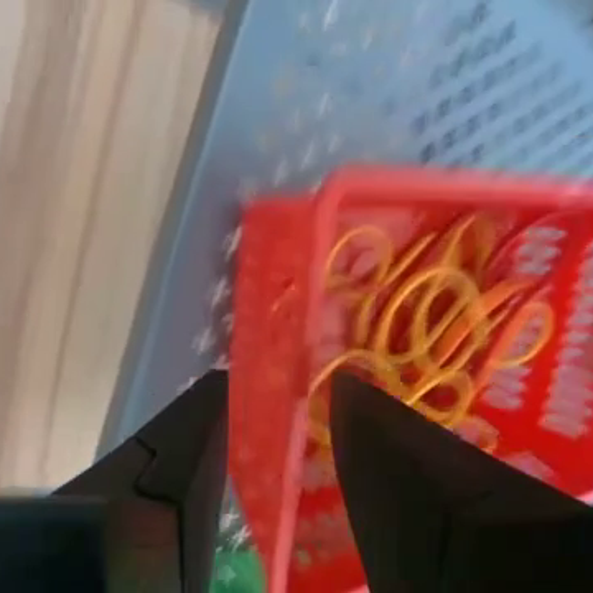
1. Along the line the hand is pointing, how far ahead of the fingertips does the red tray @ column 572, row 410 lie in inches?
About 3.3 inches.
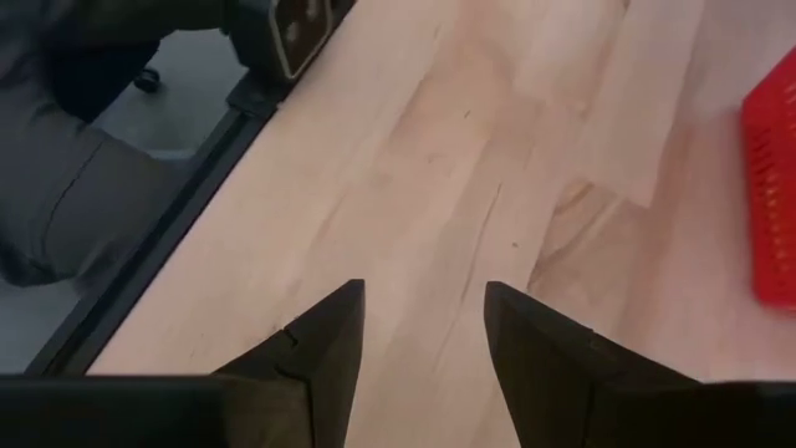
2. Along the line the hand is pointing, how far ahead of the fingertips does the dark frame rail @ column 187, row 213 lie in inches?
About 3.1 inches.
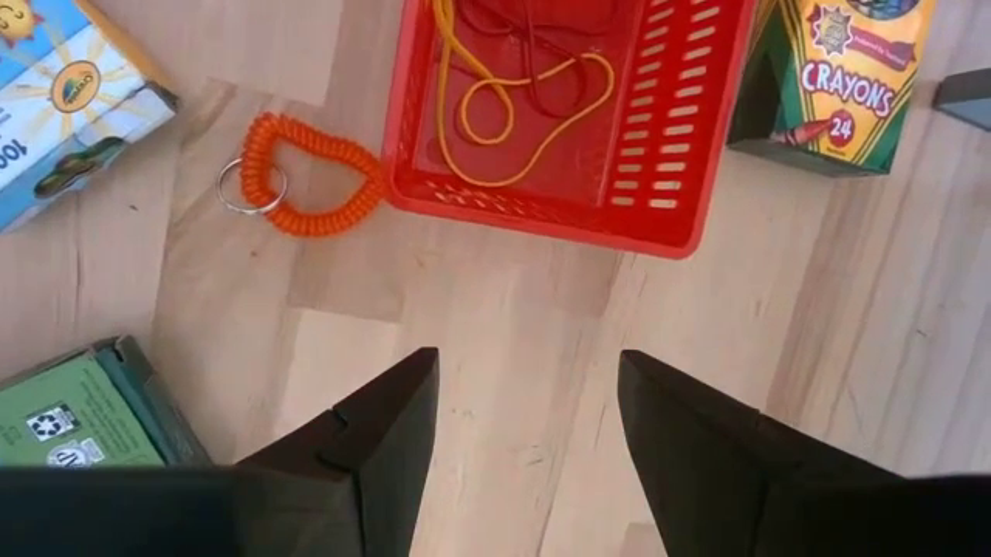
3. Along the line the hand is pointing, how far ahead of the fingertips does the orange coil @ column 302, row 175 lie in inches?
About 4.0 inches.
